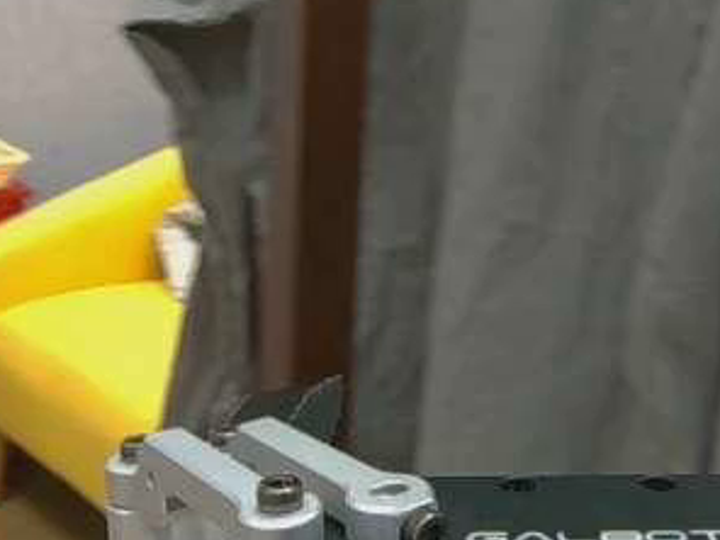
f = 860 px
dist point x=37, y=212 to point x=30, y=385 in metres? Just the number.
0.3
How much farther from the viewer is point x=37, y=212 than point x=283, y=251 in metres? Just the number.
1.2
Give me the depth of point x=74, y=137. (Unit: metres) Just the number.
1.9
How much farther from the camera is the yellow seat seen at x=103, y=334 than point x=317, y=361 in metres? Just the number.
1.1
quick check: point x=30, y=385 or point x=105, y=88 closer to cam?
point x=30, y=385
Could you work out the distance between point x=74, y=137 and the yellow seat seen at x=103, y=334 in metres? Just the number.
0.5
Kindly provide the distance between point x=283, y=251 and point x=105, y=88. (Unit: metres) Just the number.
1.6
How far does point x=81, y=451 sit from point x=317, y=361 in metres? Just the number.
1.1
